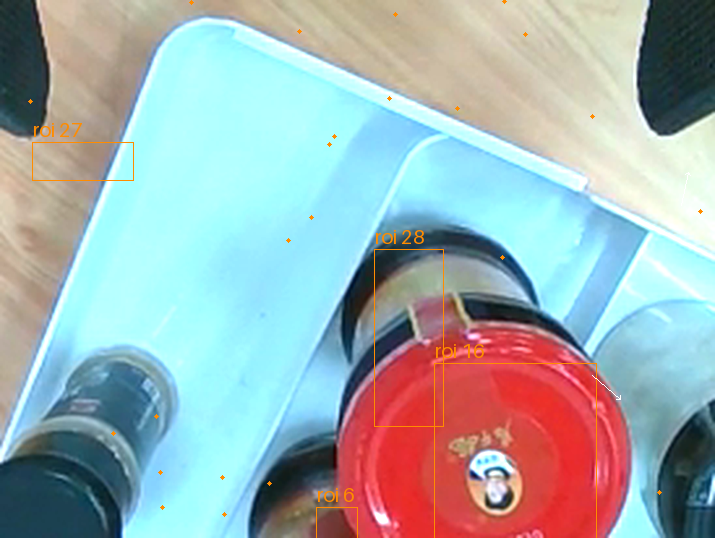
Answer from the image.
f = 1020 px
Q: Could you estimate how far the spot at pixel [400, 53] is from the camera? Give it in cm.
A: approximately 34.3 cm
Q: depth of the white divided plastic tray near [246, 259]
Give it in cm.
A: approximately 35.6 cm
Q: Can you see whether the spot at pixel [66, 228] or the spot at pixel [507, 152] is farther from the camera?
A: the spot at pixel [66, 228]
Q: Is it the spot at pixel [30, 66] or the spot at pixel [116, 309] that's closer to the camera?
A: the spot at pixel [30, 66]
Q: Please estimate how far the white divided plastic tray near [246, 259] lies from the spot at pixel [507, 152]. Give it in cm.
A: approximately 10.3 cm
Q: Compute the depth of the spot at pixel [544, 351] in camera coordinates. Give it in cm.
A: approximately 22.2 cm
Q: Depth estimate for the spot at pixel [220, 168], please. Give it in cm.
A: approximately 34.9 cm
